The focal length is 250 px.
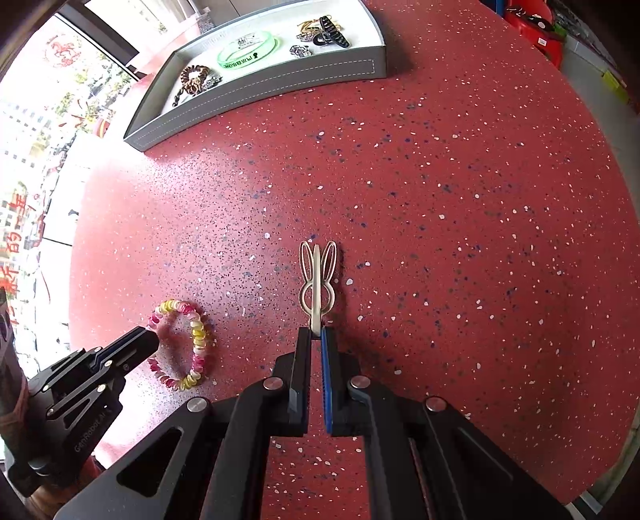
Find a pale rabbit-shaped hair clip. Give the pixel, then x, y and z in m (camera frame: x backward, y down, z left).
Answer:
(316, 280), at (-0.136, 0.004, -0.002)

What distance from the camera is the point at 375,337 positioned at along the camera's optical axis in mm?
131

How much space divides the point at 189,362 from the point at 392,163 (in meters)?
0.202

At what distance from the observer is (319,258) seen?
14.1 cm

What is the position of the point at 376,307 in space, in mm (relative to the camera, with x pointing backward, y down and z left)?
(-133, 19, -35)

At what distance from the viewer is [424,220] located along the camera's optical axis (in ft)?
0.436

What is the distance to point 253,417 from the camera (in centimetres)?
6.1

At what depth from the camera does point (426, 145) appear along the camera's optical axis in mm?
138

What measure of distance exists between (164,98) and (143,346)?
326 millimetres

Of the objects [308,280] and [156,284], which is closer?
[308,280]

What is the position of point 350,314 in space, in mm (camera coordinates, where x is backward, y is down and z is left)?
(-137, 23, -21)

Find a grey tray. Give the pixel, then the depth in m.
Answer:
(260, 86), 0.163 m

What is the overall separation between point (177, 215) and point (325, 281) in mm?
141

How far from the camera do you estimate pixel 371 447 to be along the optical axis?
5.3 cm

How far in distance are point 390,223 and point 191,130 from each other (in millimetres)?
220

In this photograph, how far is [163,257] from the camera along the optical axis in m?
0.182

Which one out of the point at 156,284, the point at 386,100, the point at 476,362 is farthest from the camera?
the point at 156,284

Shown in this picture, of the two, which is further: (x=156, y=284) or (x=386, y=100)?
(x=156, y=284)

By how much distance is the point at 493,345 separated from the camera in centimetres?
11.1
